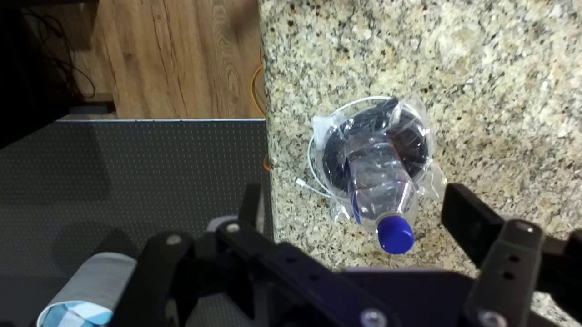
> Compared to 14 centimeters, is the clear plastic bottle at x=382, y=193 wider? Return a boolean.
False
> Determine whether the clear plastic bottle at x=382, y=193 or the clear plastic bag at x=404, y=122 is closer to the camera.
clear plastic bottle
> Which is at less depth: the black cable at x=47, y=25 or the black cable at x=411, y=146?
black cable at x=411, y=146
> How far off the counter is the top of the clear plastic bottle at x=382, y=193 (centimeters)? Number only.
18.1
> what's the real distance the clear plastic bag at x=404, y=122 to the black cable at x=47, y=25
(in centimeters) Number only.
140.6
